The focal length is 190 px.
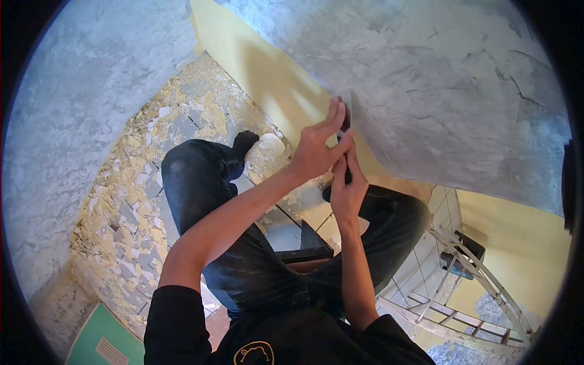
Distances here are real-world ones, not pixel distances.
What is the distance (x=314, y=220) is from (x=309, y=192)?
153 millimetres

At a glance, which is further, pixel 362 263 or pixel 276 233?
pixel 276 233

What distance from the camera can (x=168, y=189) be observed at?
278mm

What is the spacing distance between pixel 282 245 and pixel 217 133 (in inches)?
24.46

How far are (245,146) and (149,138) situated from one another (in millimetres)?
493

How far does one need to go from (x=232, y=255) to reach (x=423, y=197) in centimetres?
129.1

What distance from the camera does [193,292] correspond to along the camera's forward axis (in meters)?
0.229

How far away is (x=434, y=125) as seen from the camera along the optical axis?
0.177m

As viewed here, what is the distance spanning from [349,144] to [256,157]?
0.596 metres

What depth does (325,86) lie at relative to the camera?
312 millimetres

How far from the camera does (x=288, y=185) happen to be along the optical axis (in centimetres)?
30.6

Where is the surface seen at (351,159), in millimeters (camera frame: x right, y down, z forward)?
(106, -45, 303)

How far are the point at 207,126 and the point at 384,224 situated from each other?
0.792 meters

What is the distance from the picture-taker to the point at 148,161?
0.705m

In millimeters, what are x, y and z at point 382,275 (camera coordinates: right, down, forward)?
(248, 238, 416)

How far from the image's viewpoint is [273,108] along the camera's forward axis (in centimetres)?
64.1

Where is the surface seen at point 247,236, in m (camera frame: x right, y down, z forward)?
(-0.091, 0.106, 0.387)

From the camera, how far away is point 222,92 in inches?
29.46

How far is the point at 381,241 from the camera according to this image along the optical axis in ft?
1.461
